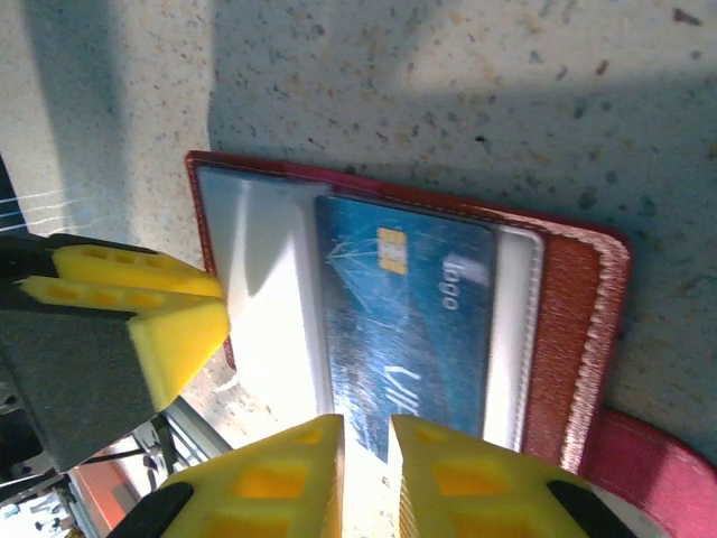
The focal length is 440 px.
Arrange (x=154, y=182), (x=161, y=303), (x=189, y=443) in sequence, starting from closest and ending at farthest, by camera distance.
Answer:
(x=161, y=303)
(x=154, y=182)
(x=189, y=443)

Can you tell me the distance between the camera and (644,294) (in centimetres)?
8.0

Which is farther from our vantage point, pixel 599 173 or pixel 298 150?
pixel 298 150

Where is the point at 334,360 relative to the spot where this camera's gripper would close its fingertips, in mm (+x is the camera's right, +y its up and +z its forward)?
(-10, 6, 49)

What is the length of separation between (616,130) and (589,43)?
0.015 meters

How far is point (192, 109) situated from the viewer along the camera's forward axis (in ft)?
0.562

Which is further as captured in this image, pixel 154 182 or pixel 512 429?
pixel 154 182

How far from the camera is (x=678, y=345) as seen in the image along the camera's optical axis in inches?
3.13

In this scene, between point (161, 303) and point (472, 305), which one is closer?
point (472, 305)

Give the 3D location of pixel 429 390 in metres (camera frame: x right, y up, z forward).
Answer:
(0.019, -0.031, 0.118)

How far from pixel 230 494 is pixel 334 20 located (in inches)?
4.19

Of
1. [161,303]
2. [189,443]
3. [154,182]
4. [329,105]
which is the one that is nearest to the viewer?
[329,105]

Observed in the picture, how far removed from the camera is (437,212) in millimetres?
99

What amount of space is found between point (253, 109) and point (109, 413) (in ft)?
0.353

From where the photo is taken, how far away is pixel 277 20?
0.123m

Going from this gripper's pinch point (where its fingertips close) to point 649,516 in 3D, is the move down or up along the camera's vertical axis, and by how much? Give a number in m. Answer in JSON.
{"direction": "down", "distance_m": 0.018}

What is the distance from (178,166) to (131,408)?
108mm

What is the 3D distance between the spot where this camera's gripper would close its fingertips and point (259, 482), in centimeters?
2.8

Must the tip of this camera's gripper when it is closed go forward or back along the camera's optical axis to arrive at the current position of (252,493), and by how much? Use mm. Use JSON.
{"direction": "back", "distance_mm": 22}

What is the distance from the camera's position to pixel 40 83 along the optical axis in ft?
0.990

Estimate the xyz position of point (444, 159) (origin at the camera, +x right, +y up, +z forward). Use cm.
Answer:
(1.9, 2.6, 10.1)

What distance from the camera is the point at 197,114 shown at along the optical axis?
16.9 cm

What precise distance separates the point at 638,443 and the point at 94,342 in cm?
14.1

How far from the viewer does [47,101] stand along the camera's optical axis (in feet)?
1.001

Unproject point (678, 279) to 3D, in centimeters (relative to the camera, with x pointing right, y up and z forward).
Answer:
(5.6, -0.1, 7.6)

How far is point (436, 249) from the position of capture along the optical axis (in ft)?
0.329

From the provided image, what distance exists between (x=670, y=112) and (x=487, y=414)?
7.3 cm
